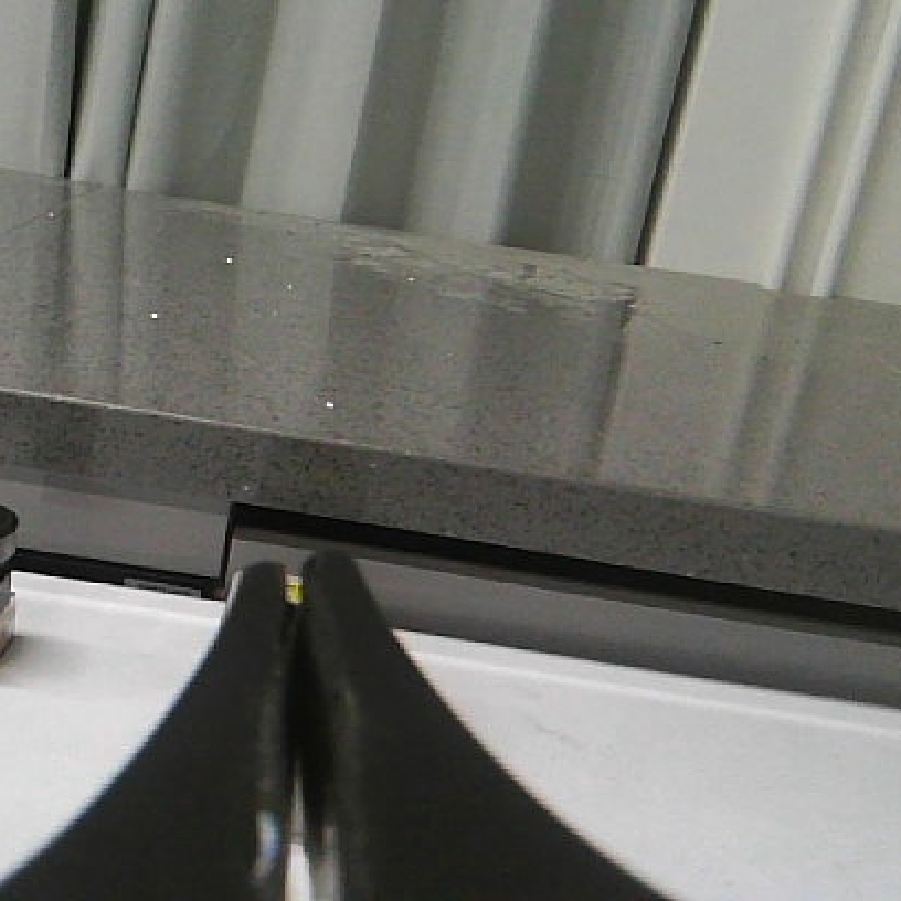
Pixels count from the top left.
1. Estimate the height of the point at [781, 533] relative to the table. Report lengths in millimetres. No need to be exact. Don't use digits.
Eighty-five millimetres.
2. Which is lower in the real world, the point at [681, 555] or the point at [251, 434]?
The point at [681, 555].
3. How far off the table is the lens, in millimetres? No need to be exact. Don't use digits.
Two hundred seventy-eight millimetres.
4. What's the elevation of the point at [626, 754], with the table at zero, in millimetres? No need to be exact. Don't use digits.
Zero millimetres.
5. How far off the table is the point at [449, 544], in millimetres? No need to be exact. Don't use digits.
Forty-four millimetres.
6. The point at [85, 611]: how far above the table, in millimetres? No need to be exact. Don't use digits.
Zero millimetres.
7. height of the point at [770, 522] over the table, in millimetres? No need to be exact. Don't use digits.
Ninety millimetres.
